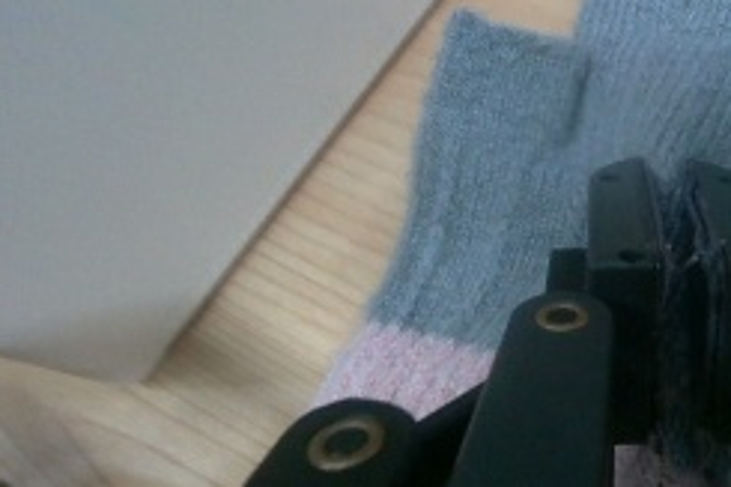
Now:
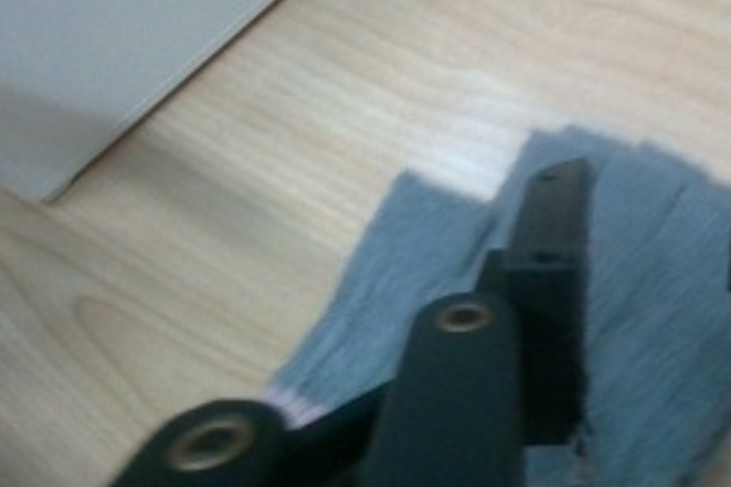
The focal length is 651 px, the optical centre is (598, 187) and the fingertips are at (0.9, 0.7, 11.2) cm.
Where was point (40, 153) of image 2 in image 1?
[121, 351]
